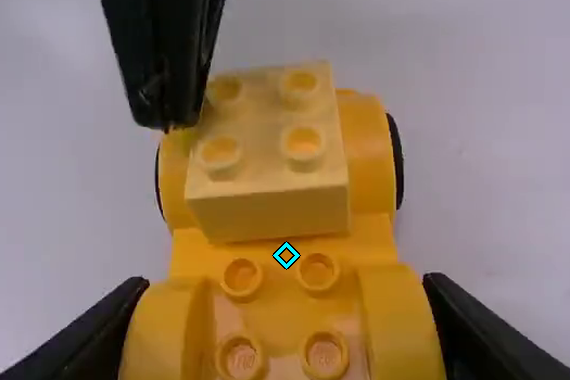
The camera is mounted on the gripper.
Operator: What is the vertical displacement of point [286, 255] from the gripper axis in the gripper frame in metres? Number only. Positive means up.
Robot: 0.010
